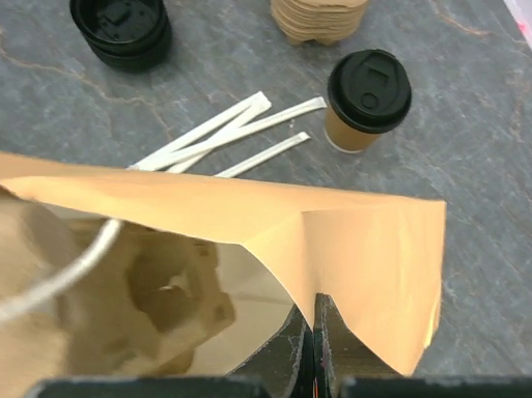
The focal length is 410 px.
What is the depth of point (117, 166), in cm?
43.8
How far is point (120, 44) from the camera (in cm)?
40.5
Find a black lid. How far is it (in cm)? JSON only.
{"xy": [369, 90], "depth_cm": 40.0}
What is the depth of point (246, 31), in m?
0.499
